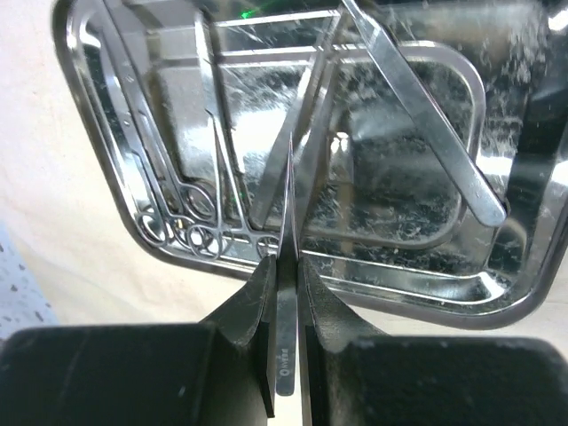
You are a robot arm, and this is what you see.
Could you figure out which of pixel (191, 159) and pixel (187, 51) is farther away?
pixel (191, 159)
How far from the camera would you say pixel (333, 196) is? No need to be exact.
0.17 m
Between pixel (122, 111) and pixel (333, 196), how far is it? No need to be exact.
0.12 m
closest to cam between pixel (258, 375) and pixel (122, 111)?
pixel (258, 375)
i need the depth for pixel (461, 287)
No need to be exact.
0.17 m
From where this photo was taken, how far away is pixel (108, 245)? No need to be exact.
0.28 m
I'm wondering how far pixel (191, 159) is from pixel (108, 245). No need to be exact.
0.14 m
